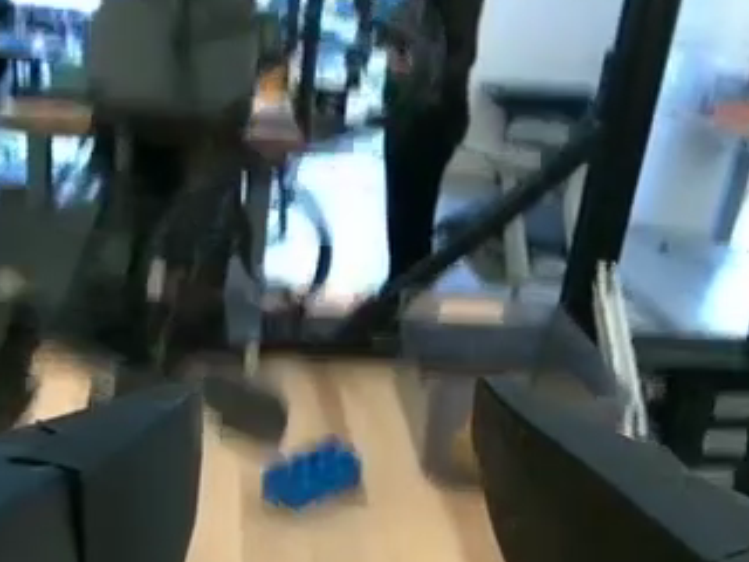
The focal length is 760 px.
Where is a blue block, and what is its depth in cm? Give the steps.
Location: (319, 474)
Opposite edges: (262, 492), (357, 458)
Apparent size = sqrt((357 - 262)^2 + (492 - 458)^2) = 101 px
Actual size: about 7.1 cm
Distance from the camera = focal length * actual size / apparent size = 760 * 7.1 / 101 = 53.4 cm
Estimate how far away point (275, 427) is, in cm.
29.3
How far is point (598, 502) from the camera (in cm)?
7.2
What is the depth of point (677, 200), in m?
3.90
